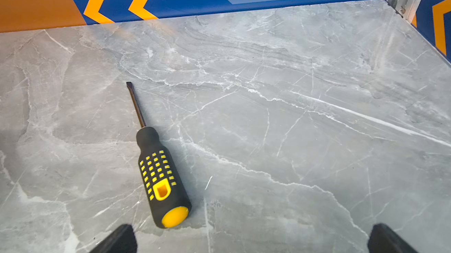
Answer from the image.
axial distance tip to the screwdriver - 2 inches
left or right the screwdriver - Left
